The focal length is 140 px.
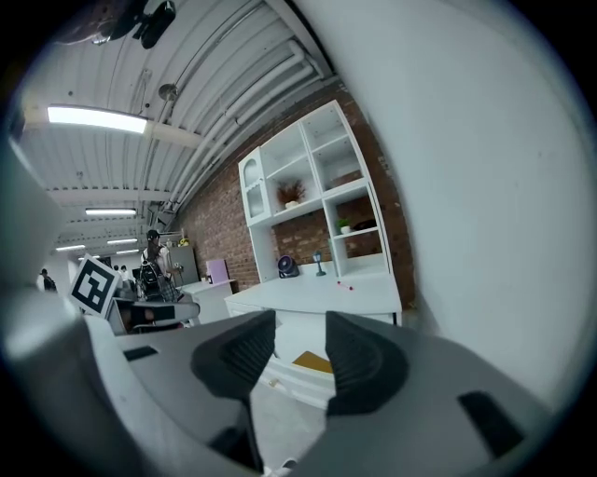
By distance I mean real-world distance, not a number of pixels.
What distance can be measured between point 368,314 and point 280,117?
1.949 meters

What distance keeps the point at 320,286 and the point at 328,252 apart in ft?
1.472

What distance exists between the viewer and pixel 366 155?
0.950 m

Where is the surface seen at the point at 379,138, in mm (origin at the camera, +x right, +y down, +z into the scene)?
(578, -749, 808)

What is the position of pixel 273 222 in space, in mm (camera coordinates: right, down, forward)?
(-230, -168, 1232)

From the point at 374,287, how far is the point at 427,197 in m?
0.438

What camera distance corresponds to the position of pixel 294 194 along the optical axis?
1098 mm

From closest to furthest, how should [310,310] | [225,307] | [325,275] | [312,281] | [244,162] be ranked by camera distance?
[310,310] < [312,281] < [325,275] < [244,162] < [225,307]

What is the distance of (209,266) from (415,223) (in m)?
2.251

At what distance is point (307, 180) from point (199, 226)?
7.785 feet

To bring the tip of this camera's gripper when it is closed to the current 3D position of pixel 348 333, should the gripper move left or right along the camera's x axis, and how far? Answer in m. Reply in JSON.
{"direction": "right", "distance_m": 0.035}

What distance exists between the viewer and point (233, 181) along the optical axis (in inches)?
68.68

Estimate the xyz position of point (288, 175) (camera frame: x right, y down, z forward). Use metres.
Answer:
(-0.088, -0.527, 1.066)

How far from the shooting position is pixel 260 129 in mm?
1462

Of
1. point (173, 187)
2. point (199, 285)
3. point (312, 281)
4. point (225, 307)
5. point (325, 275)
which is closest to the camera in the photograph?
point (312, 281)

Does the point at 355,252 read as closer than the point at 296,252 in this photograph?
Yes

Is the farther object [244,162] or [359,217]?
[244,162]

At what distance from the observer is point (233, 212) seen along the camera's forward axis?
1771 mm

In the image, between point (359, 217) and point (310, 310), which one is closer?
point (310, 310)

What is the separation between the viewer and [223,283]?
1.683 m

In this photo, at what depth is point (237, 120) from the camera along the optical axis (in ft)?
3.980

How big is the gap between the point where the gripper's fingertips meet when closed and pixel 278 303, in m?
0.592

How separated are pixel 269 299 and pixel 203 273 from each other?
2.427 m

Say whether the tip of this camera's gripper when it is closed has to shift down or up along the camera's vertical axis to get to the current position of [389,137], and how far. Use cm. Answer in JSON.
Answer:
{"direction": "up", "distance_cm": 63.9}

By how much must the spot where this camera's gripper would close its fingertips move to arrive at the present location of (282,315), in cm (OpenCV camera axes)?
(-8.1, 32.1, 55.0)

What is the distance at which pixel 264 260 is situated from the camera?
124.6 cm

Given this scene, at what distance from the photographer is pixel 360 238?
1027mm
